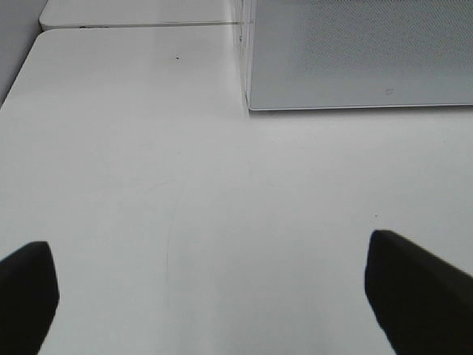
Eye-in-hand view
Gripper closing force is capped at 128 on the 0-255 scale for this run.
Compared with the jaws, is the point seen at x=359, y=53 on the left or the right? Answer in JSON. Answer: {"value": "right"}
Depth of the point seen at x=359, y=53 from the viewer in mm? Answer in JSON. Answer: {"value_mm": 462}
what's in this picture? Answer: A mostly bare, pale flat surface with a grey panel at the top right and two dark, blurry gripper fingers at the lower left and right edges.
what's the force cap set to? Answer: 128 on the 0-255 scale
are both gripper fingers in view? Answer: Yes, both are partly in view.
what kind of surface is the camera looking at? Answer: It's a smooth, pale whitish-grey flat surface.
